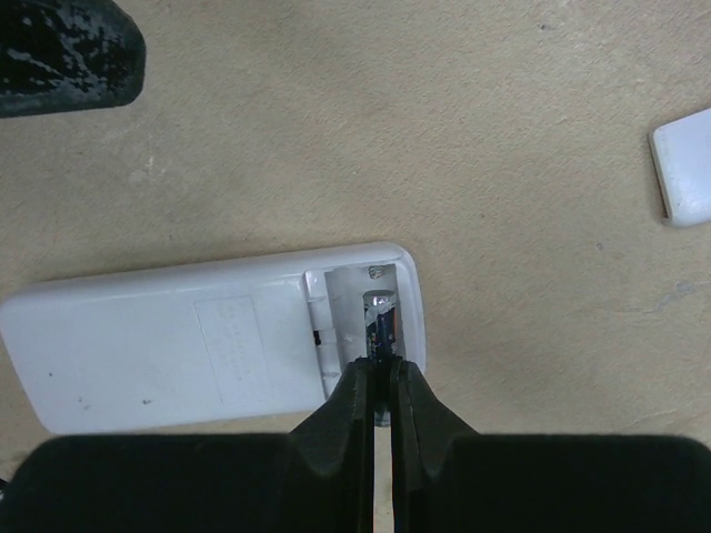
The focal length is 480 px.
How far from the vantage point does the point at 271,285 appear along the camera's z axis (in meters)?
0.149

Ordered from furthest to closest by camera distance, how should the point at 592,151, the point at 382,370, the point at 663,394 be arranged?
the point at 663,394 → the point at 592,151 → the point at 382,370

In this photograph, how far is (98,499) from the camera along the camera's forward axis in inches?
1.27

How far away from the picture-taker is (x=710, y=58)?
137 mm

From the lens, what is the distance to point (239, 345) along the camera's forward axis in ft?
0.510

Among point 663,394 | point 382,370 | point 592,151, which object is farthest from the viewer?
point 663,394

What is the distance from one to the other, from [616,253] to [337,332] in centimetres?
9.8

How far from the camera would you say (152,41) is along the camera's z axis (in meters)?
0.144

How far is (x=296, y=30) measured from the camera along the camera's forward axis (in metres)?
0.141

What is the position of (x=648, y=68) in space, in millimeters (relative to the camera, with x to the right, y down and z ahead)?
(88, -60, 139)

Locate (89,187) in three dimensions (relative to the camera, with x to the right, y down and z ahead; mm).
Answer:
(-84, -25, 159)

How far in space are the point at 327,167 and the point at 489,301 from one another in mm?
72

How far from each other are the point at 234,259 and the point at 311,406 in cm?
5.6

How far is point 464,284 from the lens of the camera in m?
0.164

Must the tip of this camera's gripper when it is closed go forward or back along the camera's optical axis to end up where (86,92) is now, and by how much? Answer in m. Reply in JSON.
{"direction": "back", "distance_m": 0.074}

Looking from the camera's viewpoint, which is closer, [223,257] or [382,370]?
[382,370]

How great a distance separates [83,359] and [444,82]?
142 millimetres

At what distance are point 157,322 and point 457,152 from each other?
107mm

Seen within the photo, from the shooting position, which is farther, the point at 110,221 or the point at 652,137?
the point at 110,221

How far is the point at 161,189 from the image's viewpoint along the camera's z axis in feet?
0.518

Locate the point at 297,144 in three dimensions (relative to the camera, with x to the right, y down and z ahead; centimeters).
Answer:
(-1.8, -3.8, 15.1)

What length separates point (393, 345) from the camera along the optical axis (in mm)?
147

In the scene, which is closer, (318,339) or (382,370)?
(382,370)

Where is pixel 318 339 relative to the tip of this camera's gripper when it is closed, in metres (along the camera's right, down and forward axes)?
(-0.021, -0.005, 0.008)

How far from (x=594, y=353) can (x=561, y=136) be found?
8.1 centimetres

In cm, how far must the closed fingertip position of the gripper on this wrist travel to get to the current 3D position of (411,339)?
1.4

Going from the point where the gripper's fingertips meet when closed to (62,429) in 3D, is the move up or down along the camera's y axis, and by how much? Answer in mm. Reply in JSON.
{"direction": "down", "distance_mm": 27}
